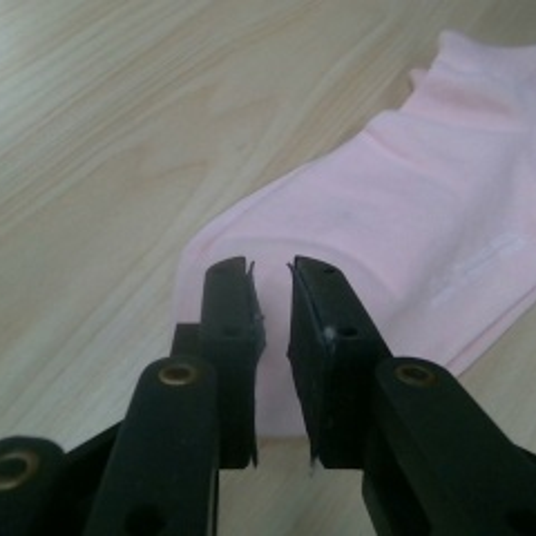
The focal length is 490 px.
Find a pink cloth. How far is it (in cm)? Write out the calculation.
Position in the image: (490, 182)
Endpoints: (357, 137), (508, 326)
Size in the image = √((508 - 357)² + (326 - 137)²) = 242 px
Physical size ≈ 7.8 cm
Depth = focal length · physical size / size in the image = 490 · 7.8 / 242 = 15.8 cm
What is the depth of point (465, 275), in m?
0.144
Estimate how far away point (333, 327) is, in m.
0.075
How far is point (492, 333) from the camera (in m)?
0.147
